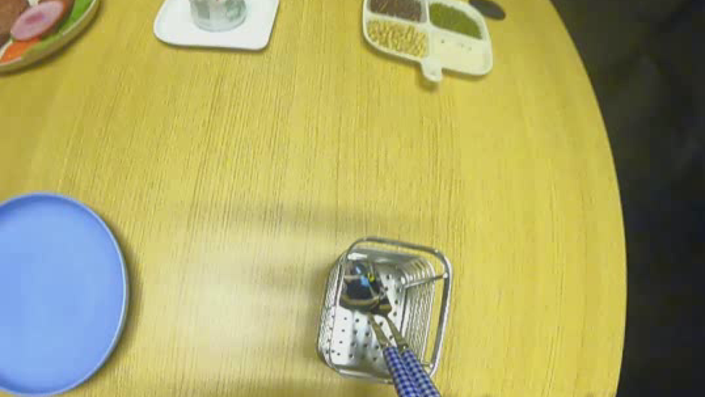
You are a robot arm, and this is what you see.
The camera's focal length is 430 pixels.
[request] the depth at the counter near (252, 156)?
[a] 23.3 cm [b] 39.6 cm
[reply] b
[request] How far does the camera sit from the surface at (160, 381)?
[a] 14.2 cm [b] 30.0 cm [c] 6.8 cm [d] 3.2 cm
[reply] b
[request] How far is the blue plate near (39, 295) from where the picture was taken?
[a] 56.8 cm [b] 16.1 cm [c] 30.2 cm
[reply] c
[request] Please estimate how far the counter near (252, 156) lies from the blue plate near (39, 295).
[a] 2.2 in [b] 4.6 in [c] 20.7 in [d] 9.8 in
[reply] d
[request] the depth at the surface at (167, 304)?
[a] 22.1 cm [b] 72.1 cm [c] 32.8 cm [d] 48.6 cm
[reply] c
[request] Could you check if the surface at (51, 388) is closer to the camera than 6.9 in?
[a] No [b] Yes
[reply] a
